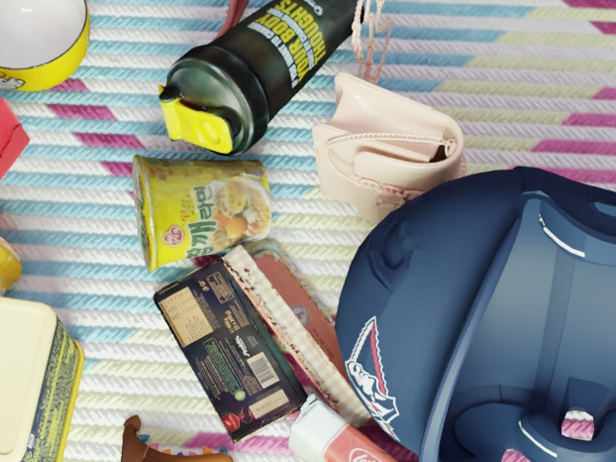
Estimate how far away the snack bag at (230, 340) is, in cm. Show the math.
Opposite edges: (191, 273), (274, 421)
Physical size: about 14.4 cm
Apparent size = sqrt((274 - 191)^2 + (421 - 273)^2) = 170 px
Focal length: about 910 px
Depth = focal length * physical size / apparent size = 910 * 14.4 / 170 = 77.1 cm
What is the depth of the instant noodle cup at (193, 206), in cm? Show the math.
Opposite edges: (136, 211), (272, 211)
Physical size: about 11.6 cm
Apparent size = 272 - 136 = 136 px
Depth = focal length * physical size / apparent size = 910 * 11.6 / 136 = 77.6 cm
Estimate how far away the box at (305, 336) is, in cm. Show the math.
Opposite edges: (236, 246), (371, 417)
Physical size: about 18.1 cm
Apparent size = sqrt((371 - 236)^2 + (417 - 246)^2) = 218 px
Depth = focal length * physical size / apparent size = 910 * 18.1 / 218 = 75.6 cm
